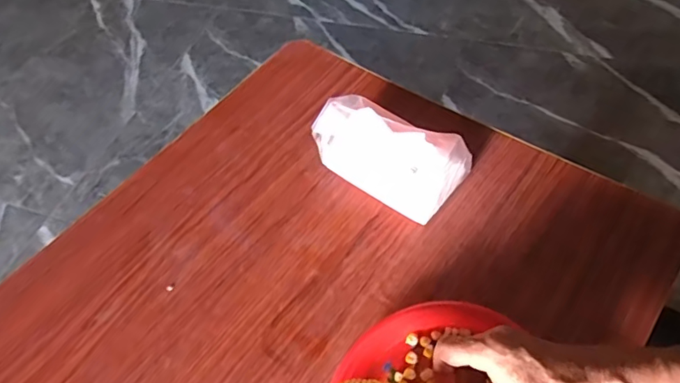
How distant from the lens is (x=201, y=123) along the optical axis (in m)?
0.726

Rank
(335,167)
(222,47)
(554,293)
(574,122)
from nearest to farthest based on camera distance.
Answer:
(554,293) → (335,167) → (574,122) → (222,47)

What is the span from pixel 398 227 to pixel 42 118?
1.418 meters

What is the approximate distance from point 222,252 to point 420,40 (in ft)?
3.957

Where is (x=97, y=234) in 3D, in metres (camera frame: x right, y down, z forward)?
(-0.279, 0.049, 0.644)

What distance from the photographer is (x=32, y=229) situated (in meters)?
1.360

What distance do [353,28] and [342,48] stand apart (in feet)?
0.387

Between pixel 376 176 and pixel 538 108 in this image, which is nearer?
pixel 376 176

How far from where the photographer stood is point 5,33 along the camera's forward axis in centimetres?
198.6

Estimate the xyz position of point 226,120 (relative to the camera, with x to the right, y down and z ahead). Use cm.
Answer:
(-15.4, -9.9, 72.5)

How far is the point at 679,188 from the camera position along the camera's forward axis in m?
1.083

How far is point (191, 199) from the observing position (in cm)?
66.0

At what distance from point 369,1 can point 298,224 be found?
4.544 ft

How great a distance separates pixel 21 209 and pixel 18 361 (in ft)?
3.157

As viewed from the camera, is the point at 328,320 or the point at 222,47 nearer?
the point at 328,320

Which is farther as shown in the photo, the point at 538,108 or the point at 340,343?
the point at 538,108

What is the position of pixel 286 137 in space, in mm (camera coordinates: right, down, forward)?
(-68, -71, 683)

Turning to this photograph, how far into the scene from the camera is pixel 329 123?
59.0cm

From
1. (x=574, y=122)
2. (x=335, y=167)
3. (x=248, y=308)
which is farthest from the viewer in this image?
(x=574, y=122)

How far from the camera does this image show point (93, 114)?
1588 millimetres

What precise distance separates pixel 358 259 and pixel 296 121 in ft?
0.761

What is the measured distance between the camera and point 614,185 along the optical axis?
53.4cm

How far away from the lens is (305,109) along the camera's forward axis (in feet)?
2.338
